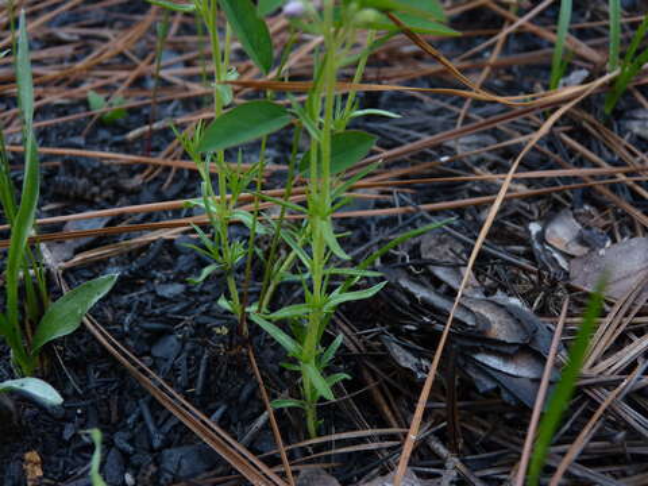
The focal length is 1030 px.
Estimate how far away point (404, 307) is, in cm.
41.8
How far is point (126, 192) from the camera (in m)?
0.52
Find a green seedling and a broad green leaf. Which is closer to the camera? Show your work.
Green seedling: pixel (104, 104), depth: about 57.9 cm
Broad green leaf: pixel (411, 24), depth: about 34.8 cm
Compare the depths: 34.8 < 57.9
Answer: broad green leaf
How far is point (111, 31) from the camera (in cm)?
65.1
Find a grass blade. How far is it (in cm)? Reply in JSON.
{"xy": [24, 200], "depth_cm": 38.2}
